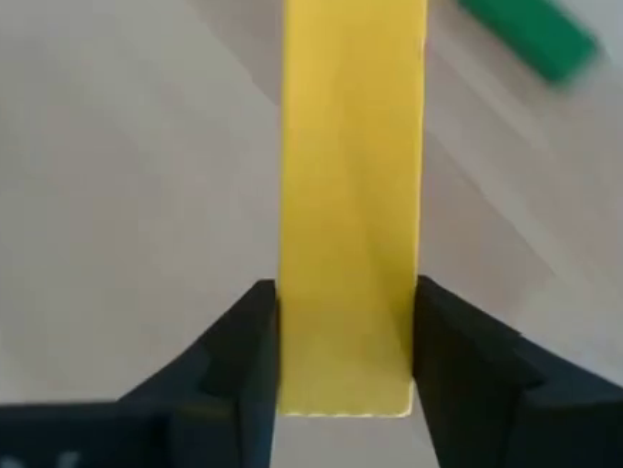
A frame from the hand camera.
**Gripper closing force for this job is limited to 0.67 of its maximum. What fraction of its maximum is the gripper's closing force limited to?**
The closing force is limited to 0.67 of its maximum.

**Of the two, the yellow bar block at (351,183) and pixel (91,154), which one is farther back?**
Pixel (91,154)

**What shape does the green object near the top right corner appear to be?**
The visible part of it looks like a rectangular bar.

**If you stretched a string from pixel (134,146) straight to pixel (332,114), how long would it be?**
16.4 centimeters

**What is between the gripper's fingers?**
A long yellow block

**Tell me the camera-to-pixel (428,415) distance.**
8.5 centimeters

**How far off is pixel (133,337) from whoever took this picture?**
21.9 centimeters

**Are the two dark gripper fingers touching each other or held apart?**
The two fingers are held apart.

